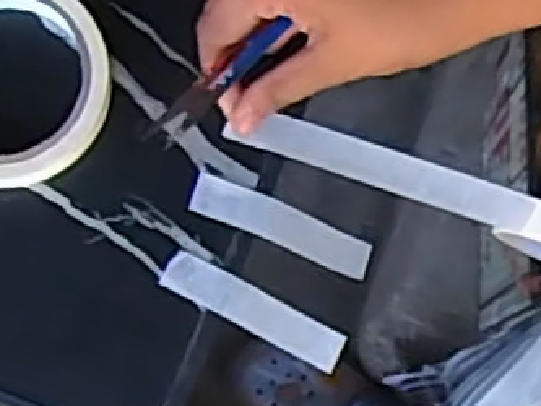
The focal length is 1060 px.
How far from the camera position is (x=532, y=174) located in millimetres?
862

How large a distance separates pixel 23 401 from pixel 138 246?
8.7 cm

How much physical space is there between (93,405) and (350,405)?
0.627m

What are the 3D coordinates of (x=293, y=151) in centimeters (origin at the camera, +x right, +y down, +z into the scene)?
(1.0, -2.4, 49.6)

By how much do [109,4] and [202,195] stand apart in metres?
0.102

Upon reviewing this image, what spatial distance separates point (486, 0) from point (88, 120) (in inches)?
7.08

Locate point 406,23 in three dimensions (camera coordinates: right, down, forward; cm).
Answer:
(5.6, -7.4, 44.2)

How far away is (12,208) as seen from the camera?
0.481 m

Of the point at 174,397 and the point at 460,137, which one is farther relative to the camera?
the point at 460,137

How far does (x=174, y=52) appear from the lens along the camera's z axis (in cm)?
50.0

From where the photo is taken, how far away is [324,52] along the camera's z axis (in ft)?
1.500

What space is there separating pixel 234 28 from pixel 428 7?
0.268 ft

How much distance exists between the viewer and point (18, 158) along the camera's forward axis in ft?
1.533

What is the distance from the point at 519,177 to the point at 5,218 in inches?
18.98

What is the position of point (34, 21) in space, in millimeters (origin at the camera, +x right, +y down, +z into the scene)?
(-110, -85, 492)

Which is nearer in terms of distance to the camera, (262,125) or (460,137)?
(262,125)

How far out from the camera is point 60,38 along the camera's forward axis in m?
0.492

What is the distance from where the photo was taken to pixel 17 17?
1.617 ft

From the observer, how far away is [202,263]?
0.483 meters

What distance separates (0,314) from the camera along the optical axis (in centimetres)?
47.5
